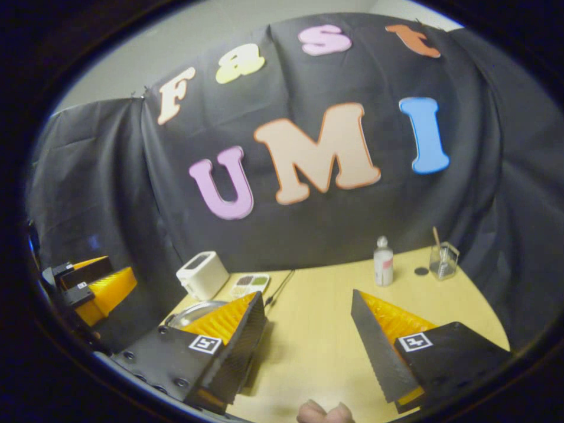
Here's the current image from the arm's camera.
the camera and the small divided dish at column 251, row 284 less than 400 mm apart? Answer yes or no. no
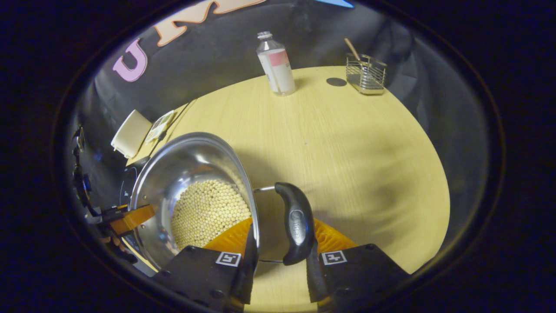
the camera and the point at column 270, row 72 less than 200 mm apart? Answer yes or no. no
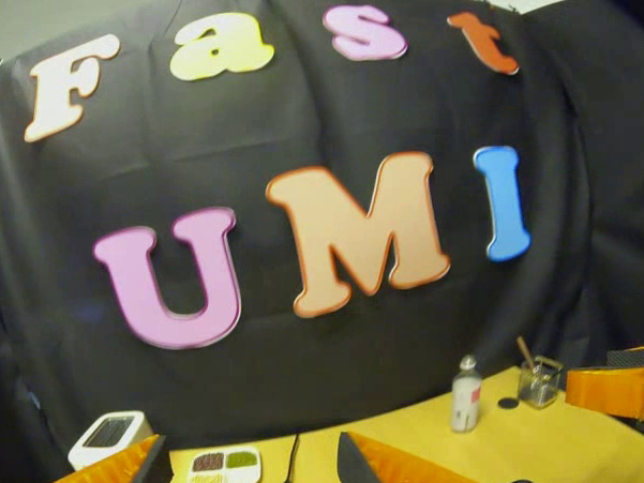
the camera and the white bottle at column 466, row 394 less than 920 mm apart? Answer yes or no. yes
